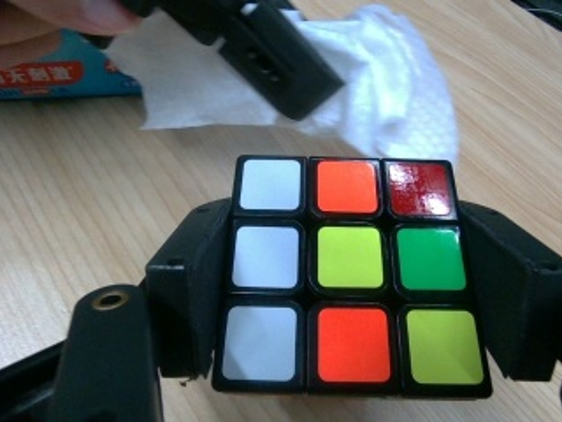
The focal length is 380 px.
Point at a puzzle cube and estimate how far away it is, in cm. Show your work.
Pixel: (352, 269)
Endpoints: (228, 273), (469, 280)
Size in the image = √((469 − 228)² + (280 − 273)²) = 241 px
Actual size ≈ 5.4 cm
Depth = focal length × actual size / size in the image = 380 × 5.4 / 241 = 8.5 cm
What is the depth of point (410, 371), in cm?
7.6
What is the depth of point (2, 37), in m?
0.130
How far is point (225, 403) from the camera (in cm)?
14.2
